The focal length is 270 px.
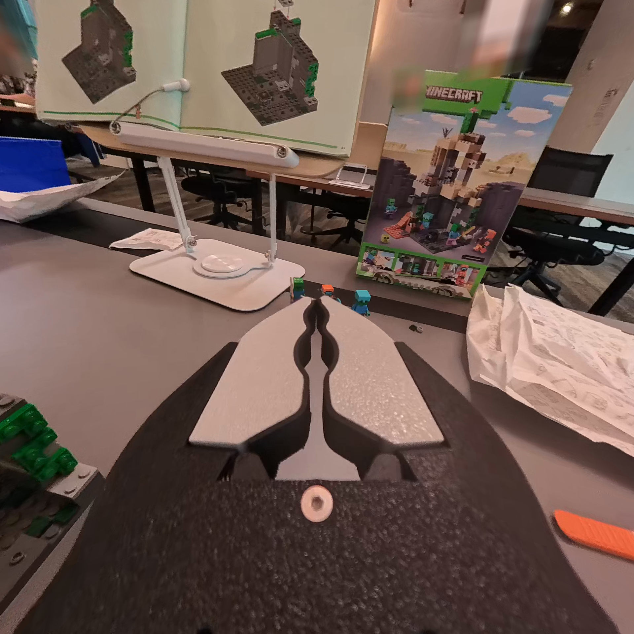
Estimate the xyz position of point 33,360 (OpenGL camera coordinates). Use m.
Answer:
(-0.250, -0.038, -0.235)

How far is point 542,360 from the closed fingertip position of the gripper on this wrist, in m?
0.24

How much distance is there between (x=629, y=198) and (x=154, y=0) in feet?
17.71

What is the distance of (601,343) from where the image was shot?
13.36 inches

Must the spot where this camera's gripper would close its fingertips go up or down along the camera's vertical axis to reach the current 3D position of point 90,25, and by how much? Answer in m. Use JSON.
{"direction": "up", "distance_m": 0.307}

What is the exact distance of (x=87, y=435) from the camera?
188 mm

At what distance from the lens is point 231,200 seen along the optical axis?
2175 mm

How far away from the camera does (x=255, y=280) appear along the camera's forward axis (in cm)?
39.3

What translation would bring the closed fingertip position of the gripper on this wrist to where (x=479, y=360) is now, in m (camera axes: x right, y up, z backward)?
(0.163, -0.052, -0.122)

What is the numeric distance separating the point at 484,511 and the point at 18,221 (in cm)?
71.8

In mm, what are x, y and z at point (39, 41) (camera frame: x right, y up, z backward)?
(-321, 319, -308)

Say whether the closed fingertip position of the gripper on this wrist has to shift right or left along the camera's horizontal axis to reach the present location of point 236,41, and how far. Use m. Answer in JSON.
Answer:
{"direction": "left", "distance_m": 0.085}

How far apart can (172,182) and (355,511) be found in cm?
44.3

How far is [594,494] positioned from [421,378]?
0.23 m

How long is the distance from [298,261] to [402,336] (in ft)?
0.78

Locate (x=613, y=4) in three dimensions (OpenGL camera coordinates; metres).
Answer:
(3.760, 3.965, -3.375)

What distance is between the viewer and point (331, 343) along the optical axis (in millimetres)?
97

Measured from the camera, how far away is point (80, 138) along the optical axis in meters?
3.00

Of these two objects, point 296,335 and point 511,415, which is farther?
point 511,415

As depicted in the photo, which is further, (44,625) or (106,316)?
(106,316)

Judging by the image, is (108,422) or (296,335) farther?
(108,422)

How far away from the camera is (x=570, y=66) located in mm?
4291

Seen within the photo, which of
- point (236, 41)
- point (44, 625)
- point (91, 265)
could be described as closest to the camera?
point (44, 625)

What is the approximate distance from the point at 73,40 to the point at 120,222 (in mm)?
293

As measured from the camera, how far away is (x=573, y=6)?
13.080ft

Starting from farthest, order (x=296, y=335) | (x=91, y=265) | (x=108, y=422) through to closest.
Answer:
(x=91, y=265)
(x=108, y=422)
(x=296, y=335)

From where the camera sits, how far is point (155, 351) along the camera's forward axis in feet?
0.85
